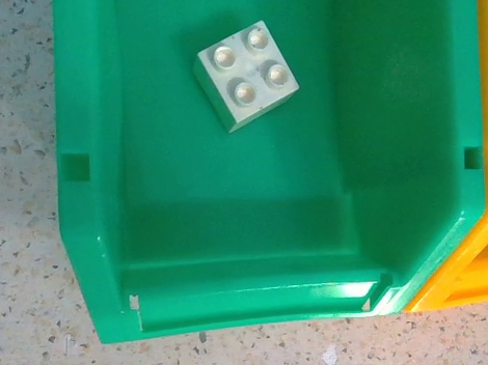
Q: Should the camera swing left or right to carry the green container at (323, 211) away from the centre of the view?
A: left
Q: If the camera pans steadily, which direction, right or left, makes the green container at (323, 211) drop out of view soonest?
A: left
